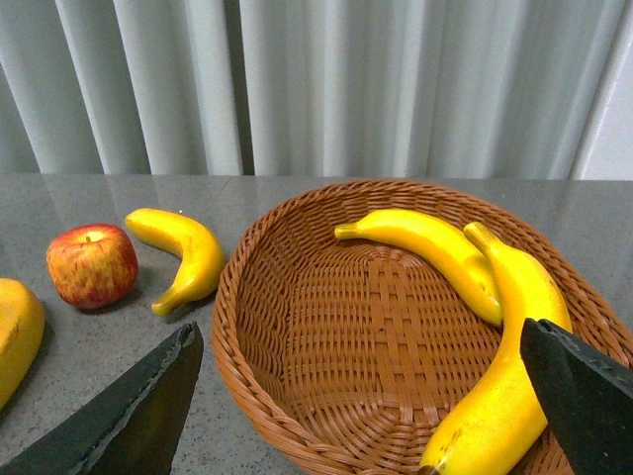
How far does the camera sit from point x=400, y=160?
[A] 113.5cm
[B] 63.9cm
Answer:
[B] 63.9cm
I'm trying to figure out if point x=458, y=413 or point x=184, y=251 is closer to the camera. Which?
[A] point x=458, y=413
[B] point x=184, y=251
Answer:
[A] point x=458, y=413
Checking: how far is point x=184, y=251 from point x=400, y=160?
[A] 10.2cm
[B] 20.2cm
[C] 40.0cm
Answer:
[C] 40.0cm
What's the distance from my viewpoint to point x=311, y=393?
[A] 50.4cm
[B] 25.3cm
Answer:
[B] 25.3cm
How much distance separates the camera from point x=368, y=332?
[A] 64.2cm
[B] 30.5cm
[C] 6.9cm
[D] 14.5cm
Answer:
[B] 30.5cm
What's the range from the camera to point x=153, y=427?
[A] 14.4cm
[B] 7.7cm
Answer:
[B] 7.7cm
